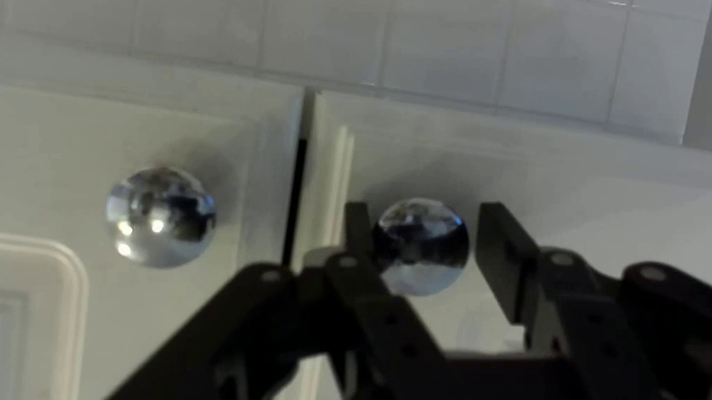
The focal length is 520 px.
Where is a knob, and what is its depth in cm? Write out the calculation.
Position in the image: (161, 208)
Edges: (106, 217), (215, 217)
Size in pixels = 215 − 106 = 109 px
Physical size ≈ 3.2 cm
Distance from the camera = focal length × physical size / size in pixels = 520 × 3.2 / 109 = 15.3 cm
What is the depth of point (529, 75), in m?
0.49
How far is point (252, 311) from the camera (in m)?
0.10
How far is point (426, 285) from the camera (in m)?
0.16
